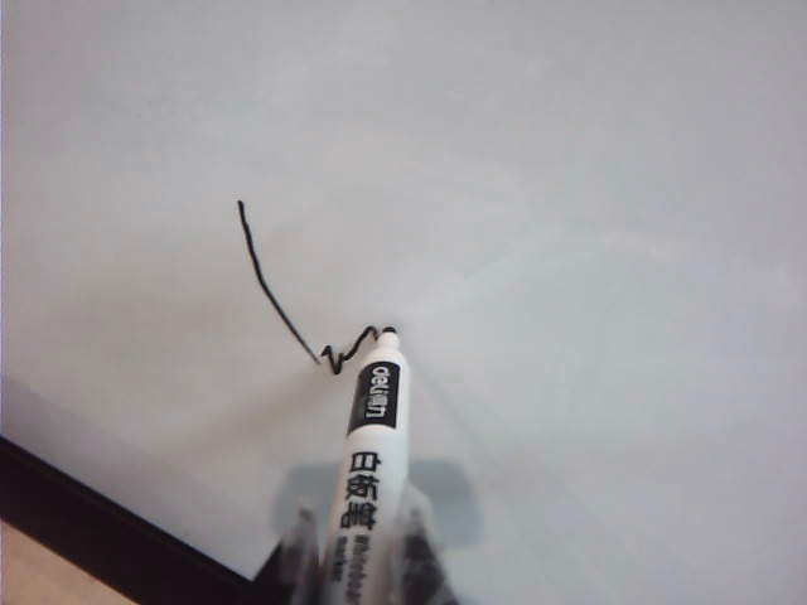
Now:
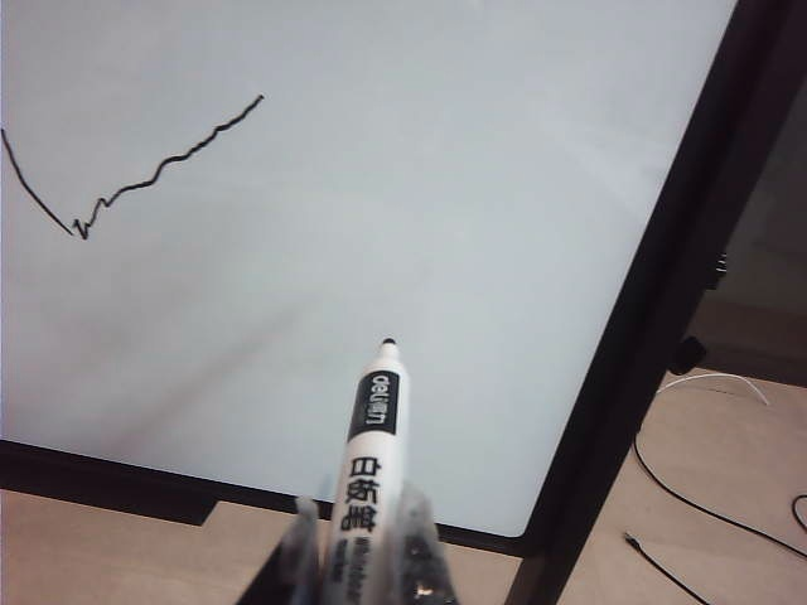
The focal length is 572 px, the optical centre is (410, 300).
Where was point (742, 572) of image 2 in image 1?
out of view
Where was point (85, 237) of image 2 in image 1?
[339, 373]
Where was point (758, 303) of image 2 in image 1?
out of view
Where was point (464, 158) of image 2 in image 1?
out of view
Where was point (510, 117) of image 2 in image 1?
out of view
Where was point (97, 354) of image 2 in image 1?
[328, 513]
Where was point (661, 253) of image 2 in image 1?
out of view
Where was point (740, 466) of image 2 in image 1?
out of view
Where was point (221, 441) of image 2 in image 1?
out of view
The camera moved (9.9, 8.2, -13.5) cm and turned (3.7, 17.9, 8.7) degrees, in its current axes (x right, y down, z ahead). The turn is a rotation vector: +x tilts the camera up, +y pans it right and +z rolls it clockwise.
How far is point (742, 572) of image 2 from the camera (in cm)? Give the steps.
Match in image 1: out of view, so can't triangulate
Depth by eye: about 129.7 cm
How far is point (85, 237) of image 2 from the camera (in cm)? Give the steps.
Match in image 1: (339, 373)
Lens distortion: small
With the camera's turn undone = (339, 373) rotated by (-3.7, -17.9, -8.7) degrees = (159, 445)
Shift in y = 445 - 237 = 208 px
Pixels from centre = 445 - 300 = 145 px
Depth = (focal length * move down - pixels from centre * move ahead) / shift = (572 * 8.2 - 145 * (-13.5)) / 208 = (4690.4 - (-1957.5)) / 208 = 6647.9 / 208 = 32.0 cm
